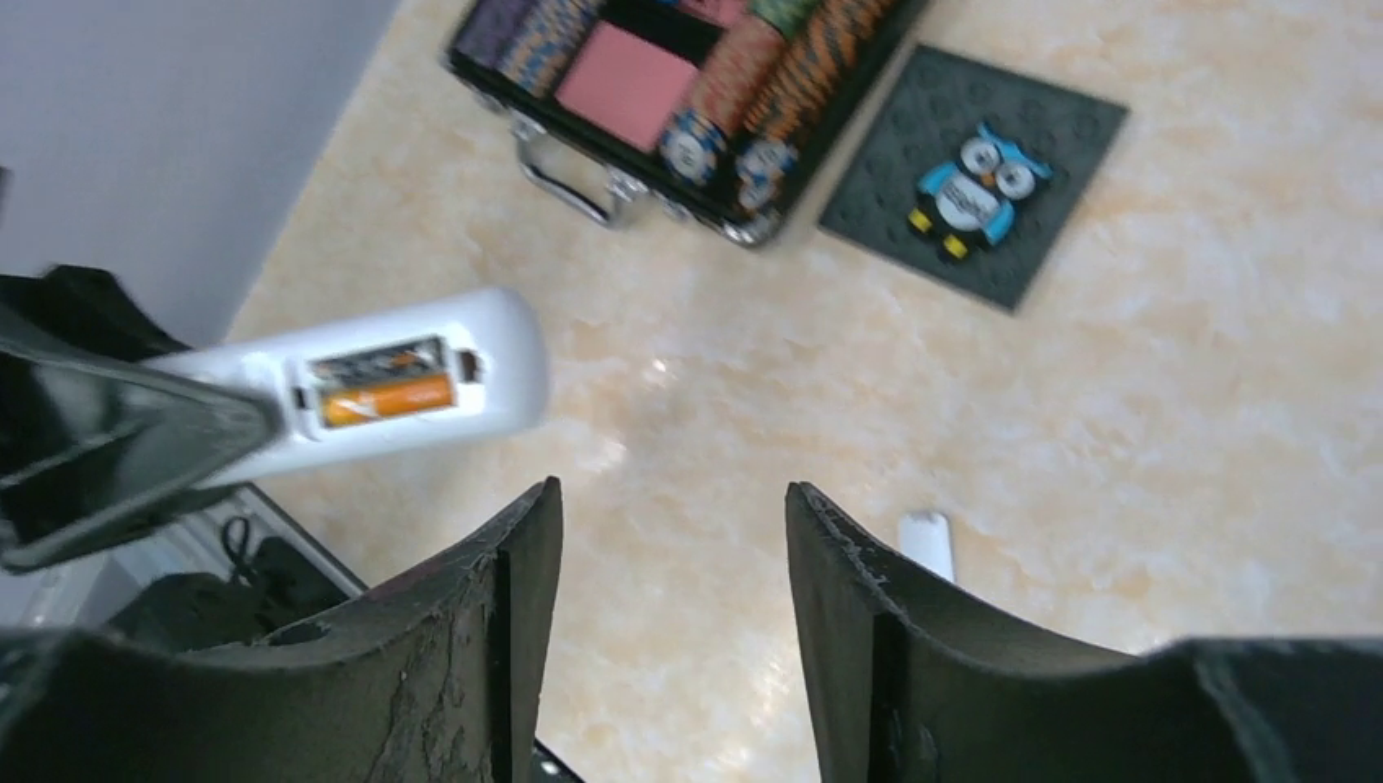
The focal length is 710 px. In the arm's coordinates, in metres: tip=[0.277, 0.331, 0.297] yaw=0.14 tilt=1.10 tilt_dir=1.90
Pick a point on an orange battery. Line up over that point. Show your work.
Orange battery: at (415, 395)
Spot straight below the gripper: (845, 522)
Error right in the image ~ -0.092 m
Error up in the image ~ 0.031 m
Image right, in the arm's axes = (cos(yaw), sin(yaw)) = (cos(0.14), sin(0.14)) = (0.990, 0.140)
Image up, in the arm's axes = (-sin(yaw), cos(yaw)) = (-0.140, 0.990)
Move = error right * image right + error up * image up = -0.092 * (0.990, 0.140) + 0.031 * (-0.140, 0.990) = (-0.095, 0.018) m
Target = tip + move = (0.277, 0.331) + (-0.095, 0.018) = (0.182, 0.349) m
Length of the move = sqrt((-0.095)**2 + 0.018**2) = 0.097 m
Lined up already (within 0.02 m)? 0.097 >= 0.02, so no
